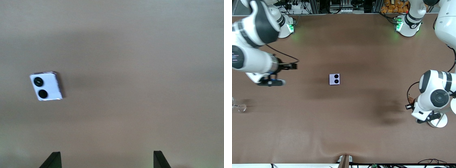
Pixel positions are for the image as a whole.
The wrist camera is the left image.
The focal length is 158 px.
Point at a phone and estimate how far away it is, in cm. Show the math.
Location: (46, 86)
Edges: (43, 72), (49, 100)
Apparent size = √((49 − 43)² + (100 − 72)²) = 29 px
Real size ≈ 8.7 cm
Distance = focal length × real size ÷ apparent size = 158 × 8.7 ÷ 29 = 47.4 cm
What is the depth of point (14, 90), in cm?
48.3
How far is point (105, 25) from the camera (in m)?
0.39
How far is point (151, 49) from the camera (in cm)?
40.6
